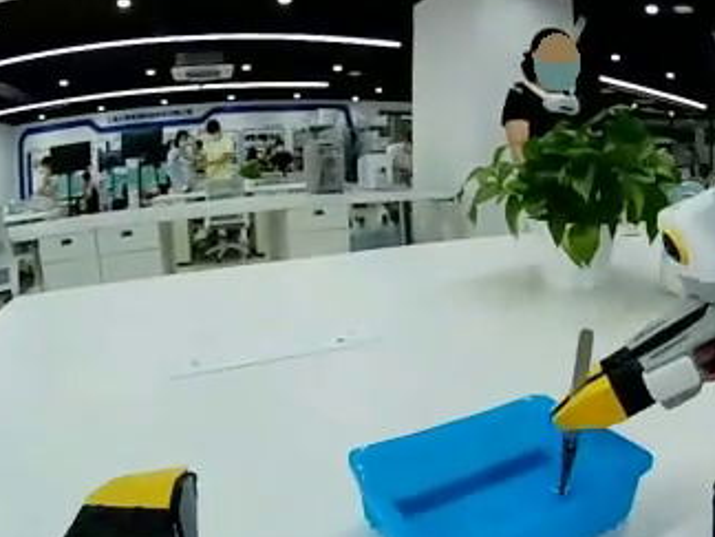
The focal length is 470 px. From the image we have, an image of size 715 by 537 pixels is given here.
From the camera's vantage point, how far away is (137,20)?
3.71 metres

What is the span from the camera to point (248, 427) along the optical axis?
0.42m

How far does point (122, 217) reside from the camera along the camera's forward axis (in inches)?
95.10

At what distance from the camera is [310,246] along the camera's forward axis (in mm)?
2708

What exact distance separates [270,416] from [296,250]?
7.487ft

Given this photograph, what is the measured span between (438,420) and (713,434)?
0.856ft

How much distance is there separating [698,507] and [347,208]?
8.518 feet

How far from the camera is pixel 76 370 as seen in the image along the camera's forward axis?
54.0cm

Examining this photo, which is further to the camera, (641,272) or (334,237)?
(334,237)

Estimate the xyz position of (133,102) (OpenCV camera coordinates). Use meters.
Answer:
(-2.900, -1.975, 5.093)

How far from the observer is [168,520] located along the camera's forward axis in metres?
0.08

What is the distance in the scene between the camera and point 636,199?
0.63 meters

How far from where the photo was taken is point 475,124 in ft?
9.07

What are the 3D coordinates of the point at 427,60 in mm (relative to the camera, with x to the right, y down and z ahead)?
(478, -1584, 3280)

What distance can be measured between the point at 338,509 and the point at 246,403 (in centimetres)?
19.2

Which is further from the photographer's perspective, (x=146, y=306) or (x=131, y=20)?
(x=131, y=20)

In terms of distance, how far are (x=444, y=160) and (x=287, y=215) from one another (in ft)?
3.97

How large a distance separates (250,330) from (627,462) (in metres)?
0.55

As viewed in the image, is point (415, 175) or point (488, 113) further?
point (415, 175)

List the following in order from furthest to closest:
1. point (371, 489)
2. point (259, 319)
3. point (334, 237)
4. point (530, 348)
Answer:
point (334, 237)
point (259, 319)
point (530, 348)
point (371, 489)

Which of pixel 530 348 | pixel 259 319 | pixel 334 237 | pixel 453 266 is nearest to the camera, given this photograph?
pixel 530 348

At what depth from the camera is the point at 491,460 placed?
323 mm

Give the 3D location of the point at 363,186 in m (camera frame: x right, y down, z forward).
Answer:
(0.033, -0.596, 3.395)
